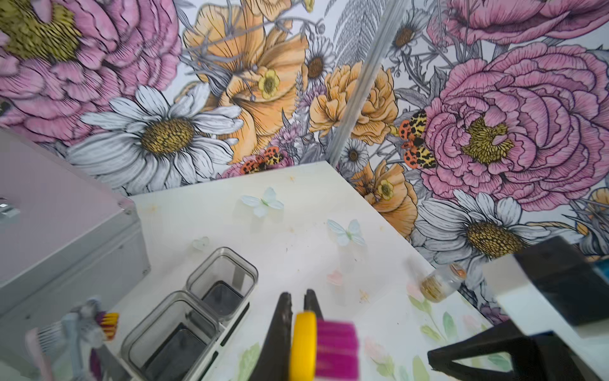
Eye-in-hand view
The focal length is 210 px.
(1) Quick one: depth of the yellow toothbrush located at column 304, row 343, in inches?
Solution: about 2.5 in
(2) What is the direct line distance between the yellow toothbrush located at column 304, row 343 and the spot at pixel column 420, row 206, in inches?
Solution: about 27.4 in
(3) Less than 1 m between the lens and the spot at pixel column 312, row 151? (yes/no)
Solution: yes
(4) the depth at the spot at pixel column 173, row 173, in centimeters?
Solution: about 52.6 cm
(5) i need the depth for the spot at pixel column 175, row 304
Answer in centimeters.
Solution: about 26.7 cm
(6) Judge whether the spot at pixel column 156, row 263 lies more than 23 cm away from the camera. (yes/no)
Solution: yes
